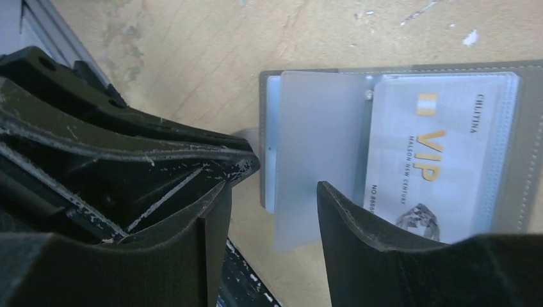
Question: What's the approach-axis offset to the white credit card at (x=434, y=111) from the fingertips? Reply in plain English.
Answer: Estimated 2.2 cm.

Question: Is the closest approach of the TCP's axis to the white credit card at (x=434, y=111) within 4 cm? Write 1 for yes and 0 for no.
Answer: 0

